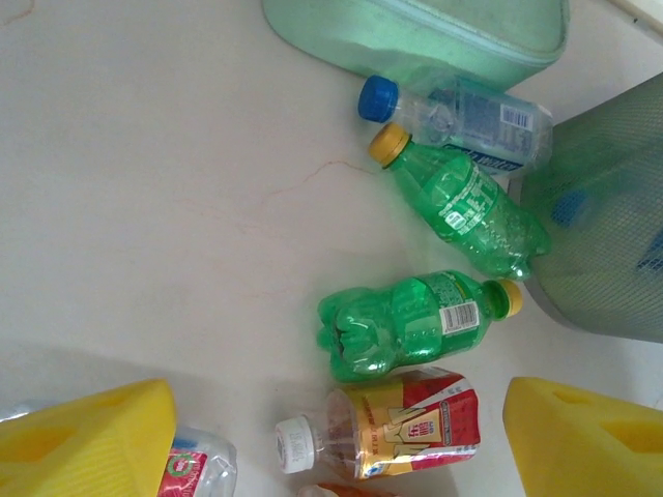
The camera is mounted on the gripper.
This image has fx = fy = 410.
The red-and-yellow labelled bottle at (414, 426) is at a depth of 25.2 cm.
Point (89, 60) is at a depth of 26.0 cm.
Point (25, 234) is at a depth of 23.6 cm.
